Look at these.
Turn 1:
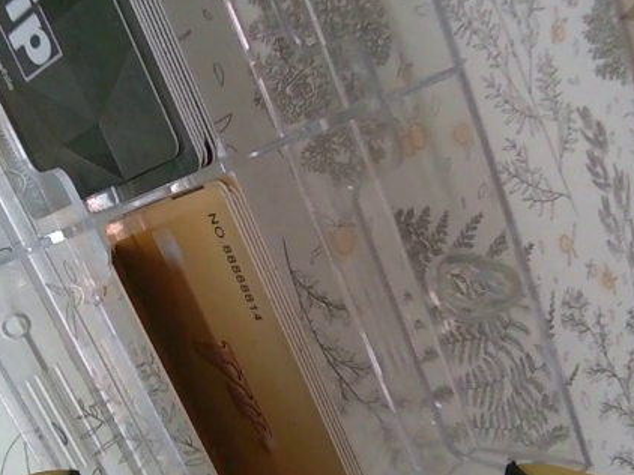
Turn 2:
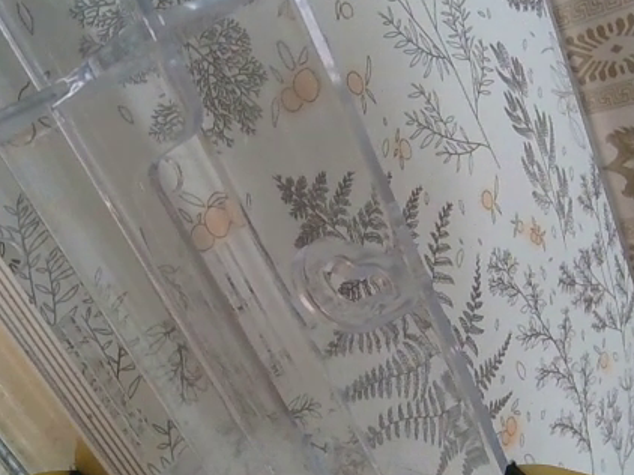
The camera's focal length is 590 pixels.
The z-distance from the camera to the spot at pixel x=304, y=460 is 0.197 m.
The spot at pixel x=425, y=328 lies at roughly 0.240 m from the camera.
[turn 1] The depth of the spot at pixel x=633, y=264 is 0.339 m.
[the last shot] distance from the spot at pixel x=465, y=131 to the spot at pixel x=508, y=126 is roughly 0.034 m
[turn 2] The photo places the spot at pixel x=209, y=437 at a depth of 0.175 m.
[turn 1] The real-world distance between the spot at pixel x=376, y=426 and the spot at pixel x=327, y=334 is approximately 0.044 m.
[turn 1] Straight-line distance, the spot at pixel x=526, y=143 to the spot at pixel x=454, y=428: 0.140 m.
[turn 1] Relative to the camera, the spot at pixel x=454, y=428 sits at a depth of 0.254 m.
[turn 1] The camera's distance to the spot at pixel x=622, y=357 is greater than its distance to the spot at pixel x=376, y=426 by 0.100 m.
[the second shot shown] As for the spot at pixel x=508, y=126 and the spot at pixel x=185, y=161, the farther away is the spot at pixel x=508, y=126.
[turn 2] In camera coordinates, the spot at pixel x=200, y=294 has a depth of 0.176 m.
